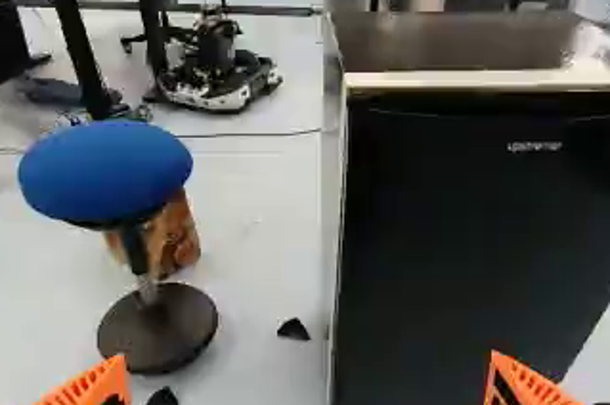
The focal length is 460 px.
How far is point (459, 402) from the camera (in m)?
0.927
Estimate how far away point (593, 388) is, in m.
1.133
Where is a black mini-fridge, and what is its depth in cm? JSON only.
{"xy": [507, 151], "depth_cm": 57.0}
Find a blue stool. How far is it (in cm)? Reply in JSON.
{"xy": [104, 176], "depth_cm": 84.4}
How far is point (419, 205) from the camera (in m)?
0.617
